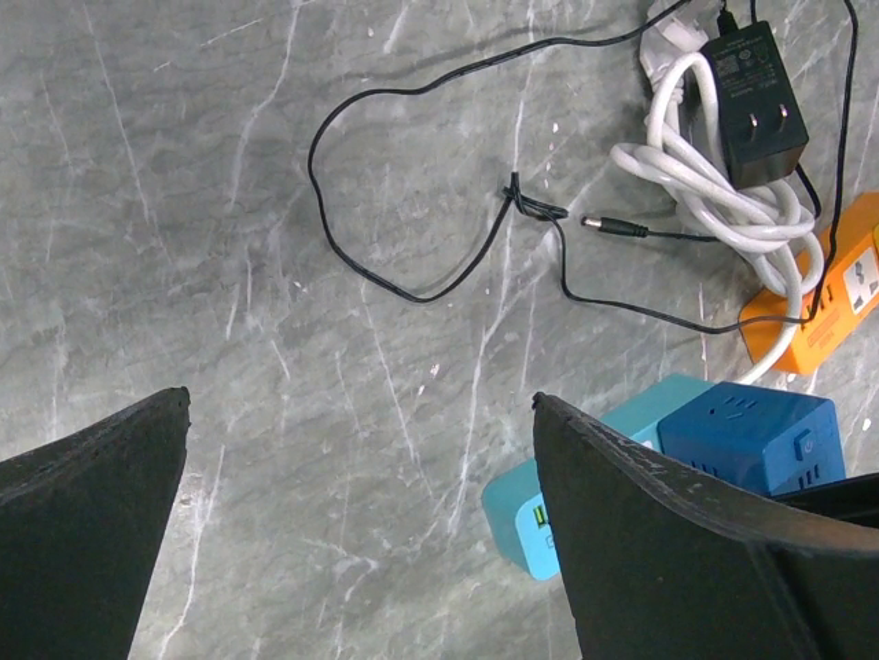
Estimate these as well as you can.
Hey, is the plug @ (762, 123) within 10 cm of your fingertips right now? No
